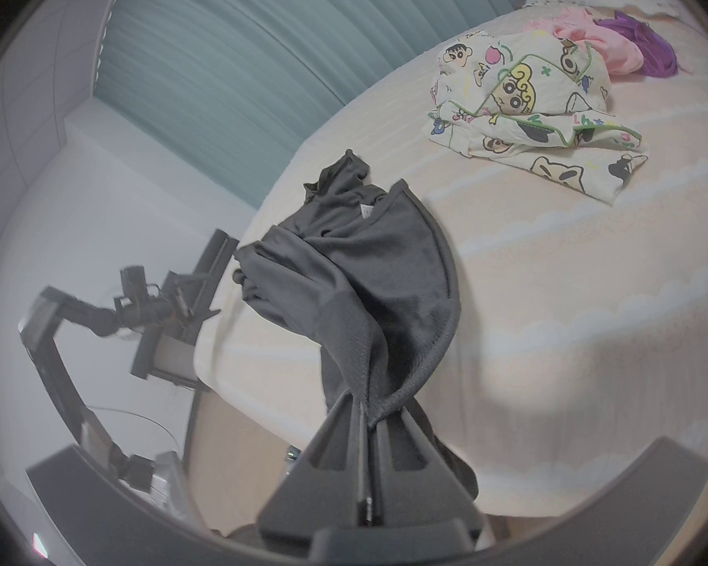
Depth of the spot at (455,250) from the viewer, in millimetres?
156 millimetres
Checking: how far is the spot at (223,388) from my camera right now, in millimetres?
366 millimetres
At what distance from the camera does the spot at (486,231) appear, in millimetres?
144 millimetres
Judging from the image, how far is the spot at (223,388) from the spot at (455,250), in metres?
0.470 metres
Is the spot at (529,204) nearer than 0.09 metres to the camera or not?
Nope
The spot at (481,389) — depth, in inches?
4.1 inches
